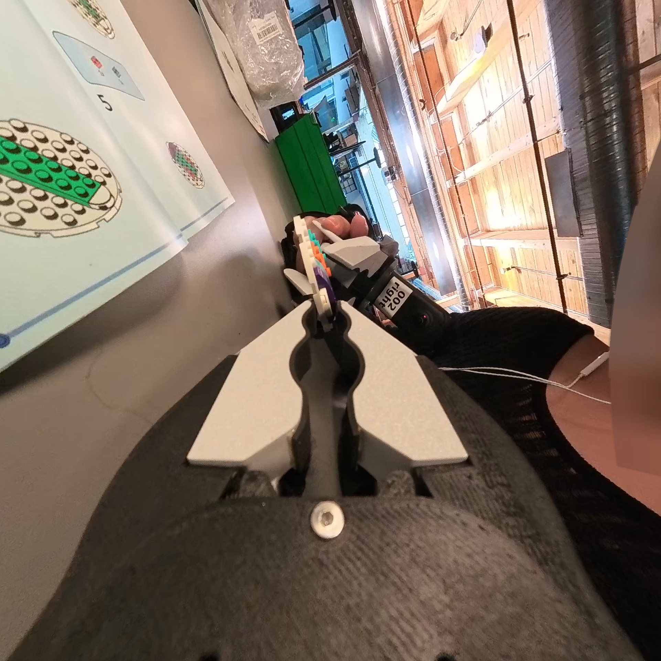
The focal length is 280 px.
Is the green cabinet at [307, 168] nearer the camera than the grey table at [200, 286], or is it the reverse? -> grey table
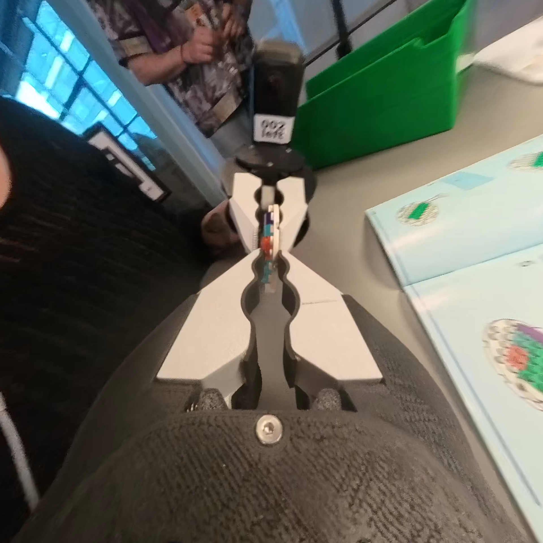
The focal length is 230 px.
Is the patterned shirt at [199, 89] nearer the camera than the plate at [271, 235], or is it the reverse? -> plate
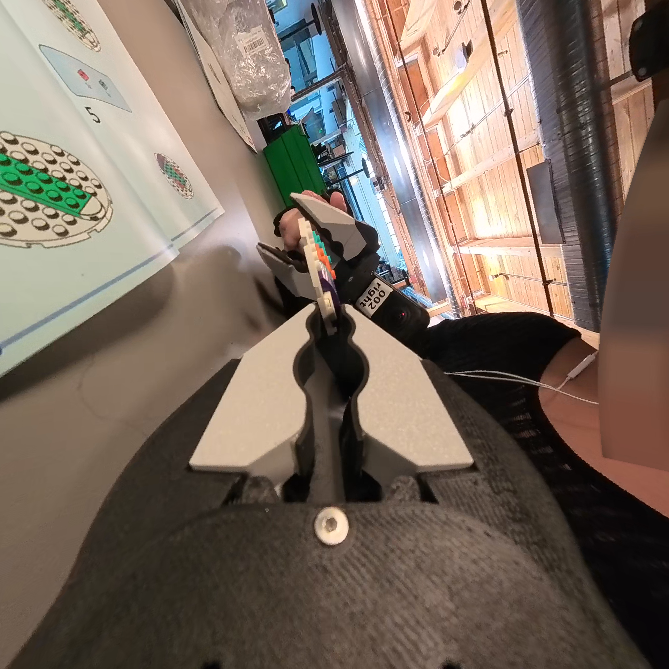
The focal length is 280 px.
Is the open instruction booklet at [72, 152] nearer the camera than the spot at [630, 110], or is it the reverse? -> open instruction booklet at [72, 152]
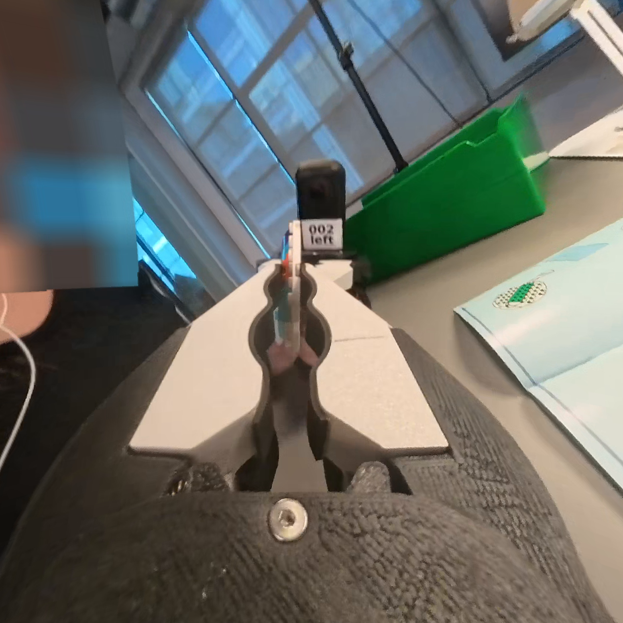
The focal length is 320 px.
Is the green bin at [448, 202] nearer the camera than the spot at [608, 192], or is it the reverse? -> spot at [608, 192]
